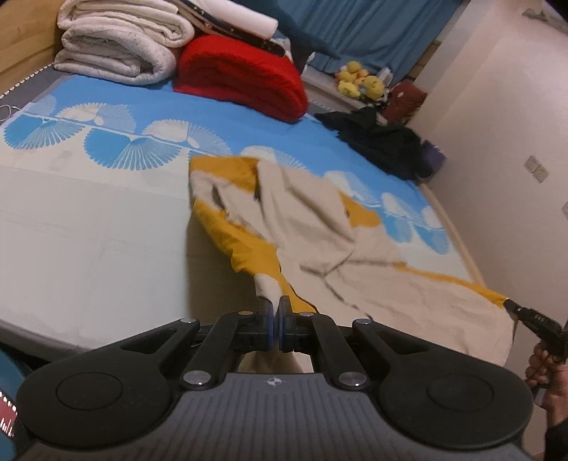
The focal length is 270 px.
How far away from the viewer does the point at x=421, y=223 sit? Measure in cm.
109.2 cm
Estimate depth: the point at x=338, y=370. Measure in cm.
6.2 cm
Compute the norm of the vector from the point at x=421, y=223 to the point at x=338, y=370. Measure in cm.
122.0 cm
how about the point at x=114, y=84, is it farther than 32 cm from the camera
Yep
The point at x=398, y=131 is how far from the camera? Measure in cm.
130.1 cm
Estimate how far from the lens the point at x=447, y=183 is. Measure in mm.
1584 mm
